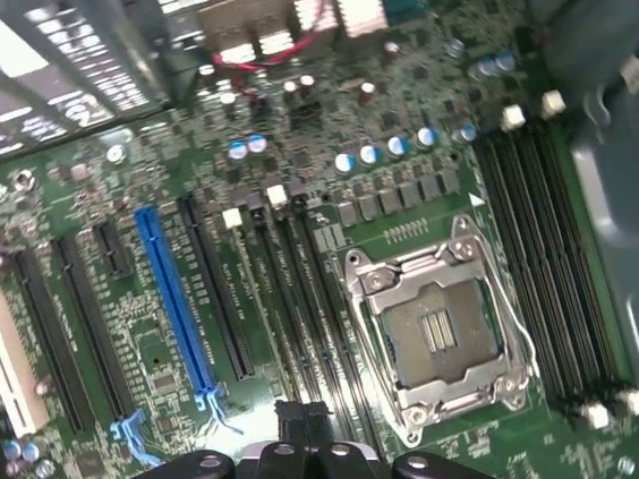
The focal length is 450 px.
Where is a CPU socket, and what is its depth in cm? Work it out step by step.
Position in the image: (440, 328)
Opposite edges: (413, 252), (469, 410)
Size in the image = √((469 − 413)² + (410 − 252)²) = 168 px
Physical size ≈ 8.3 cm
Distance from the camera = focal length × physical size ÷ size in the image = 450 × 8.3 ÷ 168 = 22.2 cm
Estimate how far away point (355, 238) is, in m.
0.219
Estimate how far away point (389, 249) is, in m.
0.220
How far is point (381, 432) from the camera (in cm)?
22.4
